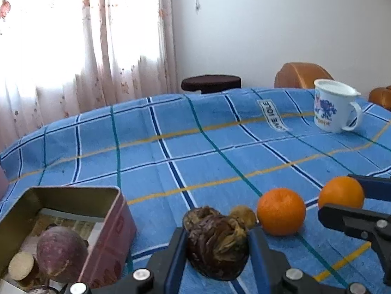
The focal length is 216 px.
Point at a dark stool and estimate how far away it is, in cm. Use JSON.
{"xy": [210, 83], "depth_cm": 190.6}
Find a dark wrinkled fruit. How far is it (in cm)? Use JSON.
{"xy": [218, 245], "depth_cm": 10.8}
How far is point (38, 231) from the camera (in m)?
0.19
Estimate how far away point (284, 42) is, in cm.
197.0
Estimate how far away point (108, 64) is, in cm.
120.6
